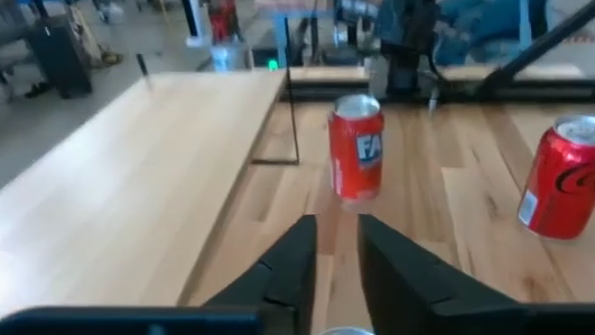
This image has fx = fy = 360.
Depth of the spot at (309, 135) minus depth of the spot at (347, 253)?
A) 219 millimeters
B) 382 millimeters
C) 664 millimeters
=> A) 219 millimeters
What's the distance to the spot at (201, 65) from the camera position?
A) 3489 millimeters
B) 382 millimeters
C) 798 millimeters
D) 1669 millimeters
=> A) 3489 millimeters
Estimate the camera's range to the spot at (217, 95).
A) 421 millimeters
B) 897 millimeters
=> A) 421 millimeters
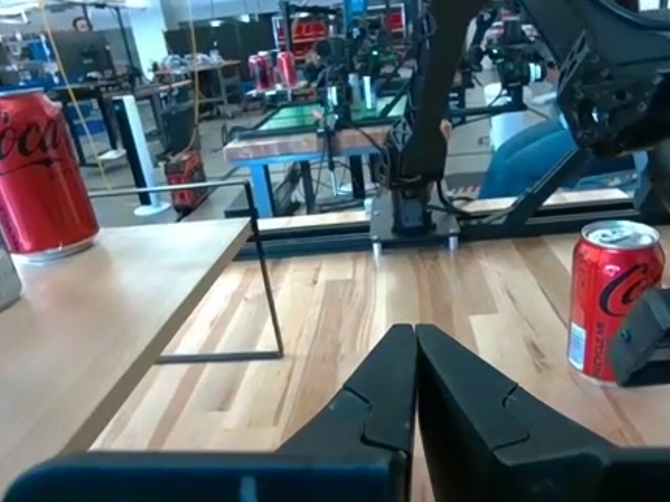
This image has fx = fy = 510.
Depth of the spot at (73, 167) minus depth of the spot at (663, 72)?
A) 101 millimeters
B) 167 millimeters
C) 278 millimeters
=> B) 167 millimeters
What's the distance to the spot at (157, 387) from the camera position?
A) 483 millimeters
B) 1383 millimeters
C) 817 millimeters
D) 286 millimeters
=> A) 483 millimeters
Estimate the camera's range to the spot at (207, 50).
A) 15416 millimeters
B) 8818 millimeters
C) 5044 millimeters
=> C) 5044 millimeters
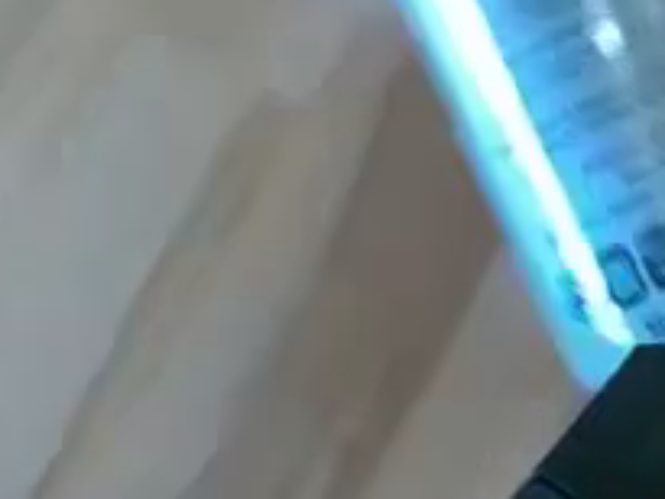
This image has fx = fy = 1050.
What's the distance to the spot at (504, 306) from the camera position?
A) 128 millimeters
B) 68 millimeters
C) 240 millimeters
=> C) 240 millimeters
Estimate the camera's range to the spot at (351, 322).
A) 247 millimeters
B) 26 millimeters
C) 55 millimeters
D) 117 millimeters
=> A) 247 millimeters
